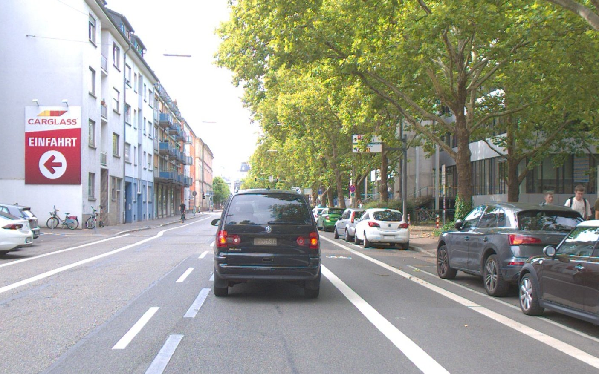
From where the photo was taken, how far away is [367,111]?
3744 centimetres

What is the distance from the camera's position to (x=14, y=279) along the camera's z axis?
13.8 m

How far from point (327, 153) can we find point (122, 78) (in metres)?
27.9

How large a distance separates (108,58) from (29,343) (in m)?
39.0

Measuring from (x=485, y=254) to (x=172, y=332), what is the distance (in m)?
7.14

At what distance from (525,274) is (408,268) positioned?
21.6 ft

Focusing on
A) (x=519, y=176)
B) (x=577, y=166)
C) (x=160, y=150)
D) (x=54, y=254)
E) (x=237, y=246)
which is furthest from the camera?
(x=160, y=150)

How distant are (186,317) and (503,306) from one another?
5191 mm

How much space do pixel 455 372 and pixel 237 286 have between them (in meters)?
5.28

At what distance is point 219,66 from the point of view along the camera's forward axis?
32.3 m

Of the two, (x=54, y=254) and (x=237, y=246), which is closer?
(x=237, y=246)

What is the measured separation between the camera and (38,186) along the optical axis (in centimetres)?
3670

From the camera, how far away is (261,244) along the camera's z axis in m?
10.3

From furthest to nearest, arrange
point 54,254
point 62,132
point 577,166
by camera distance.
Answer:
1. point 577,166
2. point 62,132
3. point 54,254

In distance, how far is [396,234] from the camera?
85.4 ft

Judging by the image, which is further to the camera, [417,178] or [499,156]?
[417,178]

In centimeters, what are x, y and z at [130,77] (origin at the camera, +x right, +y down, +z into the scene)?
(-1294, -798, 5239)

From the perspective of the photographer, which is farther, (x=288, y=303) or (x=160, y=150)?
(x=160, y=150)

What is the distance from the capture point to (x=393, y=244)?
94.4 ft

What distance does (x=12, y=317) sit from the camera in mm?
9119

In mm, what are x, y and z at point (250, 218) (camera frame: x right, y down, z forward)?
(-774, 469, 10776)

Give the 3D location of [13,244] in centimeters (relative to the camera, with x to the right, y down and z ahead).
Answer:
(-806, 154, 1907)

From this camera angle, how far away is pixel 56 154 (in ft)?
121
